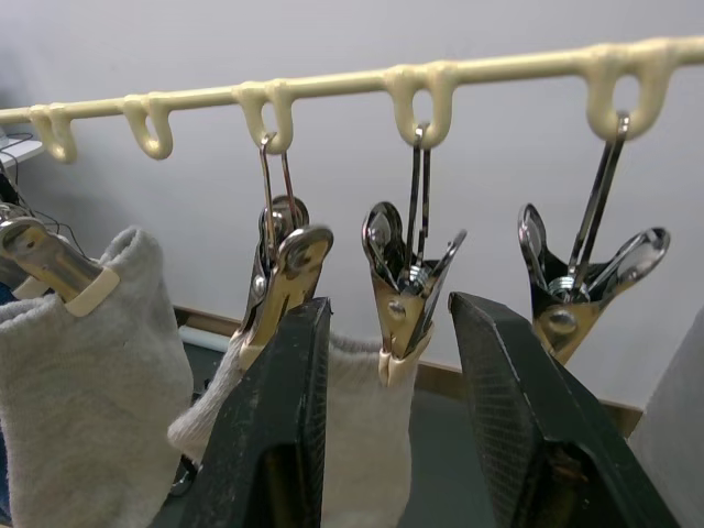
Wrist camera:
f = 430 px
- Tell me the distance from the viewpoint to the surface at x=484, y=341. Answer in mm. A rough figure will do. Tell me briefly.
- Roughly 85 millimeters.
- how much further back is the surface at x=162, y=380 compared to the surface at x=315, y=326
Answer in mm. A rough figure will do. Answer in a sentence.
- Depth difference is 127 millimeters.
- What distance is there between the surface at x=162, y=380 and the surface at x=648, y=75 in mm? A rough figure will do. Tell me briefly.
- Straight line: 225 millimeters.
- I'd like the distance from the camera to the surface at x=538, y=405. Answer in mm. A rough figure will do. Tell me briefly.
- Somewhere near 64 millimeters.
- depth of the surface at x=36, y=263 relative to the surface at x=318, y=367, how much more
Answer in mm. A rough figure will do. Answer in a sentence.
- That's about 79 millimeters.
